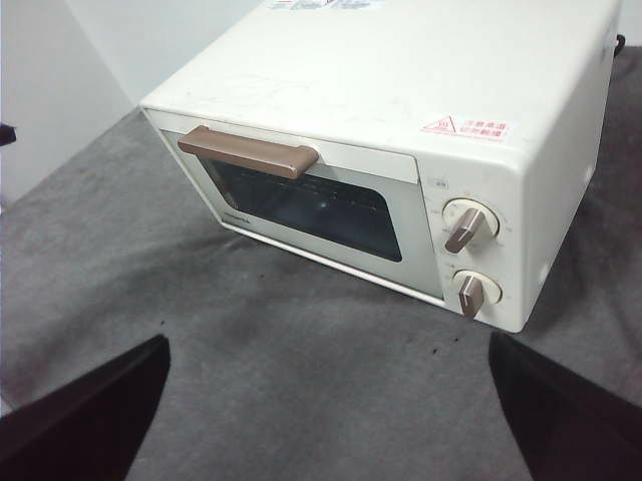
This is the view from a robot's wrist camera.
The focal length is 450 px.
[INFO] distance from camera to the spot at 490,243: 29.3 cm
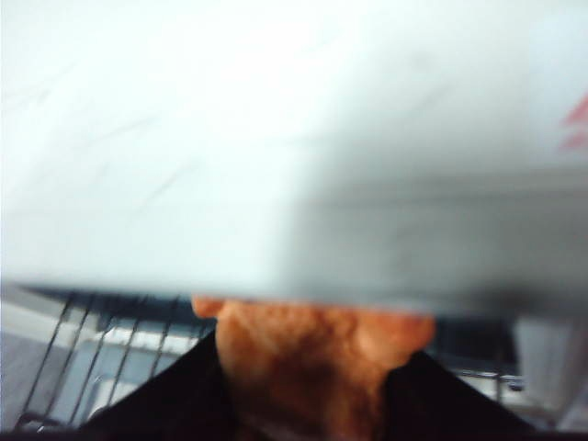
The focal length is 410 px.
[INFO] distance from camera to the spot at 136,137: 7.7 cm
